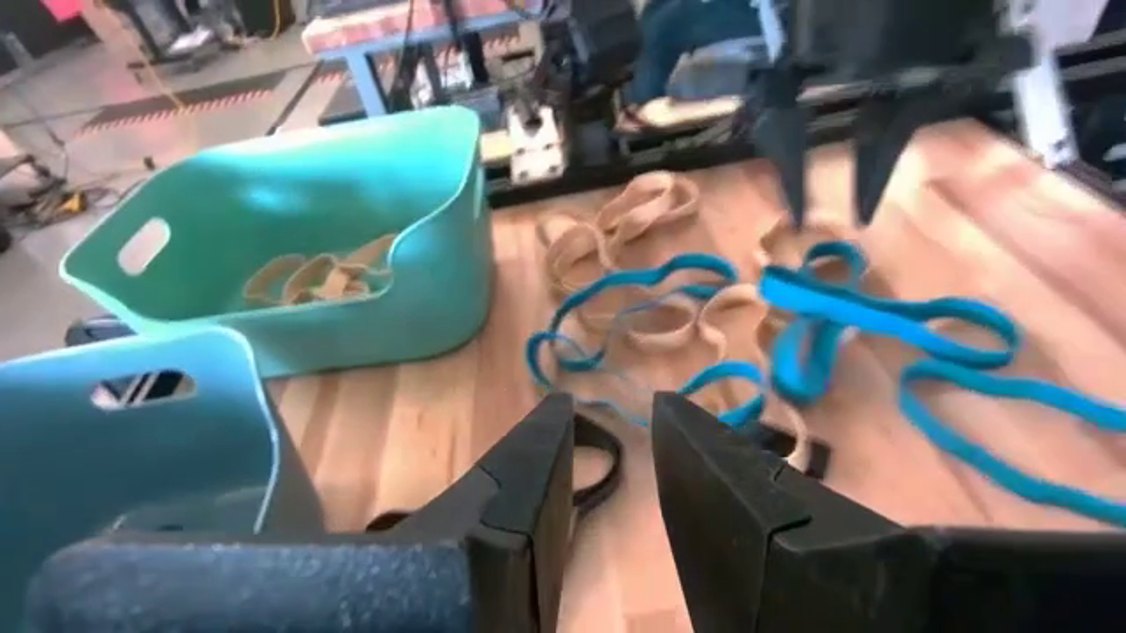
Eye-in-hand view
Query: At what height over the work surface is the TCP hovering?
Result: The tips are 191 mm up.
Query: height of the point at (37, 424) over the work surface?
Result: It's 86 mm up.
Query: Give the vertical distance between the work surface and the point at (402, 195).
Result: It's 53 mm up.
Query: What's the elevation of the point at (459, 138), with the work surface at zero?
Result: Its height is 98 mm.
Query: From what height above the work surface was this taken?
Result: The camera is at 280 mm.
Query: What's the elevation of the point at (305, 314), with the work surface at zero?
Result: Its height is 70 mm.
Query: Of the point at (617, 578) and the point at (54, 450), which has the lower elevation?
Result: It's the point at (617, 578).
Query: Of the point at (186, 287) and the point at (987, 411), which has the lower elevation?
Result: The point at (987, 411) is lower.
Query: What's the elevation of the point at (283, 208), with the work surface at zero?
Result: It's 58 mm up.
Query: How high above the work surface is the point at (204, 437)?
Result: It's 52 mm up.
